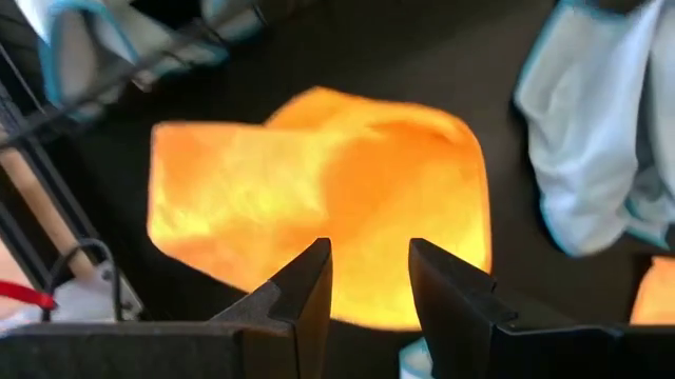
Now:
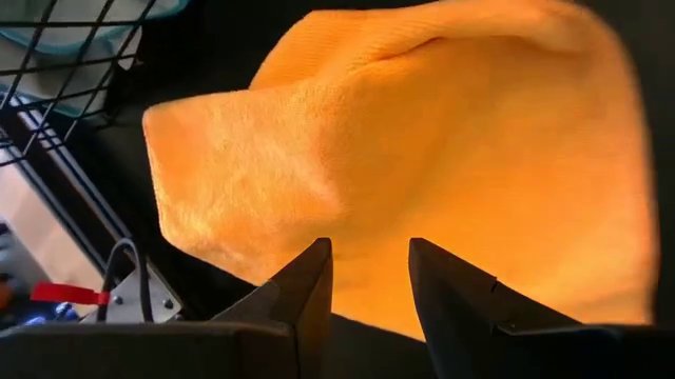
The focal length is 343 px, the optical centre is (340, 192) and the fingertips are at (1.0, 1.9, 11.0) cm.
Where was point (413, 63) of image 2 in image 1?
[385, 135]
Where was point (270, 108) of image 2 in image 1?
[286, 144]
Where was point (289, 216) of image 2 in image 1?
[285, 223]
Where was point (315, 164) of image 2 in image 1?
[317, 187]
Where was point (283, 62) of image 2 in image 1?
[295, 115]
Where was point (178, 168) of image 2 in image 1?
[184, 177]
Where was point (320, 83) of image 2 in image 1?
[329, 136]
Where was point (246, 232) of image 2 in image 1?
[242, 234]
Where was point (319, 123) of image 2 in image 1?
[325, 161]
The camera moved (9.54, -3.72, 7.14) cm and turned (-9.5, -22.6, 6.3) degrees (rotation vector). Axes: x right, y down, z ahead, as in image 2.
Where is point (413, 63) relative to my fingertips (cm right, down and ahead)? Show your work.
Match in image 1: (385, 135)
Lens distortion: small
With the camera's turn undone = (385, 135) rotated by (9.5, 22.6, -6.3) degrees = (533, 46)
Disparity in x = 533 - 413 = 120 px
Pixels from centre = 533 - 340 = 193 px
Depth = (focal length * move right - pixels from centre * move ahead) / disparity = (343 * 9.54 - 193 * 7.14) / 120 = (3272.22 - 1378.02) / 120 = 1894.2 / 120 = 15.8 cm
Right of the camera = (x - centre x) * depth / focal length = (413 - 340) * 15.8 / 343 = 3.4 cm
Down from the camera = (y - centre y) * depth / focal length = (63 - 192) * 15.8 / 343 = -5.9 cm
From the fingertips = (right, down, depth) - fingertips = (3.4, -5.9, 15.8) - (1.0, 1.9, 11.0) = (2.4, -7.8, 4.8) cm
Would closing now pinch that exact spot? no
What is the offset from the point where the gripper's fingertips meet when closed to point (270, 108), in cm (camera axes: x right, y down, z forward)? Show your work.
Match in image 1: (286, 144)
Lens distortion: small
With the camera's turn undone = (286, 144) rotated by (9.5, 22.6, -6.3) degrees = (415, 81)
Disparity in x = 415 - 270 = 145 px
Pixels from centre = 415 - 340 = 75 px
Depth = (focal length * move right - pixels from centre * move ahead) / disparity = (343 * 9.54 - 75 * 7.14) / 145 = (3272.22 - 535.5) / 145 = 2736.72 / 145 = 18.9 cm
Right of the camera = (x - centre x) * depth / focal length = (270 - 340) * 18.9 / 343 = -3.9 cm
Down from the camera = (y - centre y) * depth / focal length = (108 - 192) * 18.9 / 343 = -4.6 cm
From the fingertips = (right, down, depth) - fingertips = (-3.9, -4.6, 18.9) - (1.0, 1.9, 11.0) = (-4.9, -6.5, 7.9) cm
Would closing now pinch that exact spot? no
